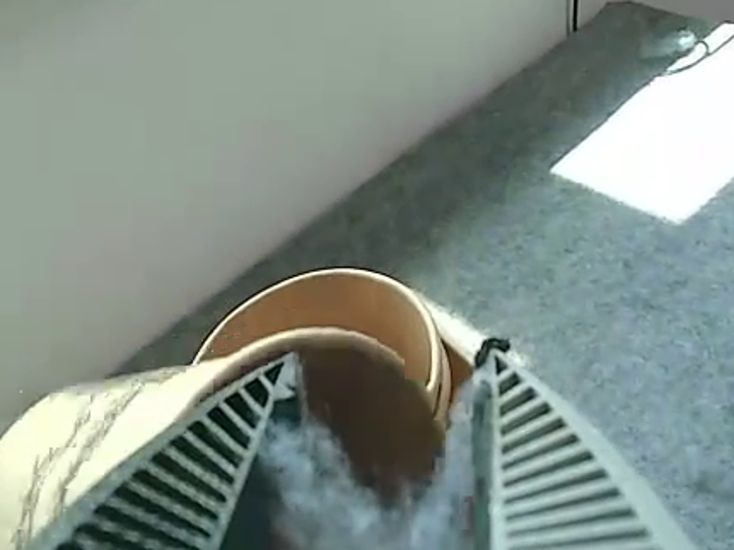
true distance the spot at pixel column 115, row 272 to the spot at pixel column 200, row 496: 389 mm.
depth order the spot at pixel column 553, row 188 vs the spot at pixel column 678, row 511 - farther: The spot at pixel column 553, row 188.
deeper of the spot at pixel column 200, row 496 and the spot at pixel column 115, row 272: The spot at pixel column 115, row 272.
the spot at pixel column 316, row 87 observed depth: 519 mm.
